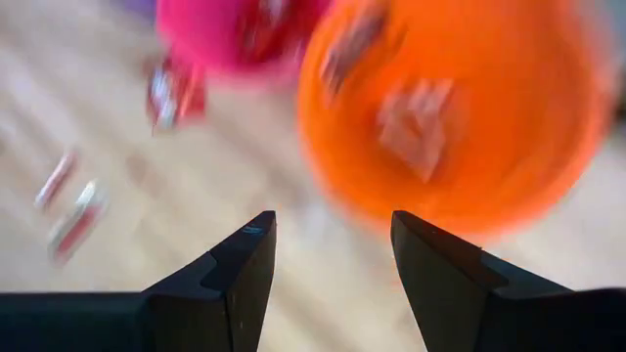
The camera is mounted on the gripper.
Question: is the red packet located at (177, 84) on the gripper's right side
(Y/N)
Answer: N

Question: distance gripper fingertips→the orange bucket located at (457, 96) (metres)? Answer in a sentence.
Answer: The gap is 0.229 m.

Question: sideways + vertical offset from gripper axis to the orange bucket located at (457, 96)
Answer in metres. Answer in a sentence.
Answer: The gripper should go 0.118 m to the right and 0.021 m up.

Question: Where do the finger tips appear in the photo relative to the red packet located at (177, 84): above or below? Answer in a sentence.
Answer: In the photo, the finger tips are below the red packet located at (177, 84).

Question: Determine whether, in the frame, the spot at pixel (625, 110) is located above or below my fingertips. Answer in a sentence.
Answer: In the frame, the spot at pixel (625, 110) is above the fingertips.

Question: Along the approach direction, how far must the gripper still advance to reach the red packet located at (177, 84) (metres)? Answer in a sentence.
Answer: It's 0.280 m.

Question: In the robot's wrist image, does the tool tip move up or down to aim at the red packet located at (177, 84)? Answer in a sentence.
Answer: It's up.

